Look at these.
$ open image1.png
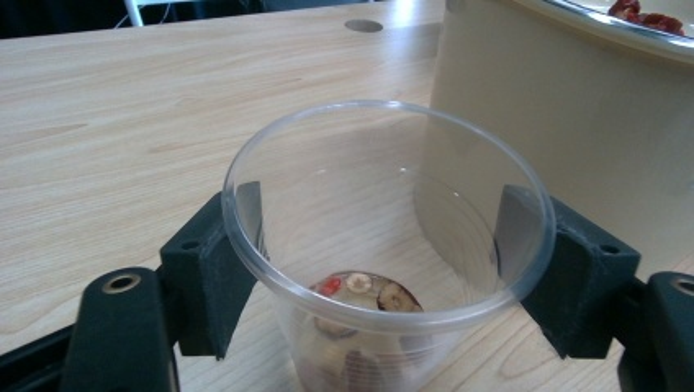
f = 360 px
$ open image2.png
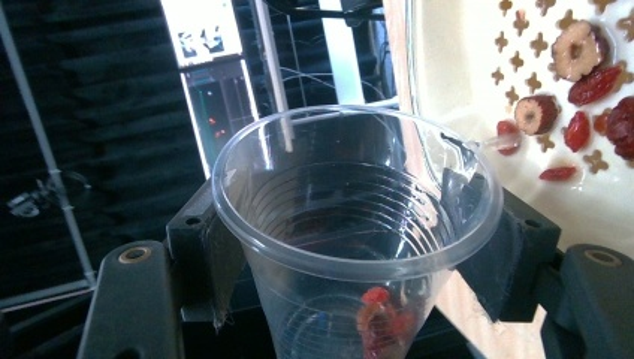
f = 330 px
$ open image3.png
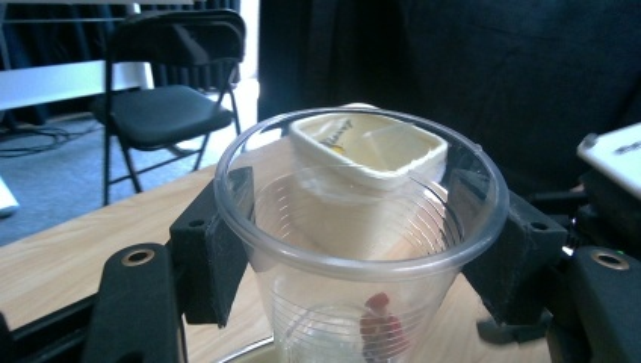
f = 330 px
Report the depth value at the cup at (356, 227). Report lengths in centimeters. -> 13.6 cm
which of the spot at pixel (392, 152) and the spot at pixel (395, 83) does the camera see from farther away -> the spot at pixel (395, 83)
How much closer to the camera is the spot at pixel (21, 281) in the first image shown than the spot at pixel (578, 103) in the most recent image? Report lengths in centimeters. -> 87.2 cm
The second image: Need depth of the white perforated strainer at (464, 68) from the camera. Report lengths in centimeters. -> 14.0 cm
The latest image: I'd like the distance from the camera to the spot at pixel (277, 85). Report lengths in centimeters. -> 159.0 cm
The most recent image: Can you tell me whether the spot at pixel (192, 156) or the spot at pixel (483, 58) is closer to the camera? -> the spot at pixel (483, 58)
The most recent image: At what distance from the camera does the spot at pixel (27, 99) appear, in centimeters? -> 146.9 cm
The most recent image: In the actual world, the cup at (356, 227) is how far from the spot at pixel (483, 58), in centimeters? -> 126.1 cm
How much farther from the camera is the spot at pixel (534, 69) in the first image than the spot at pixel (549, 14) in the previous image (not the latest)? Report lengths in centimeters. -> 2.4 cm
